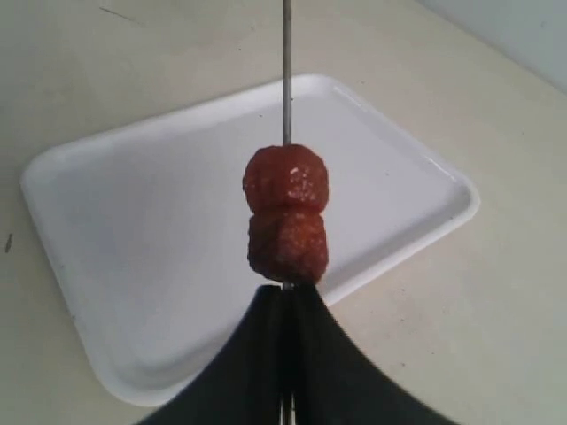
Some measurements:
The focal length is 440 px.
The z-distance from the camera to pixel column 515, row 16 is 440 millimetres.
Seen from the camera, pixel column 77, row 158 lies at a depth of 299 millimetres.
Of pixel column 563, row 56 and pixel column 127, row 212, the one farther from the camera is pixel column 563, row 56.
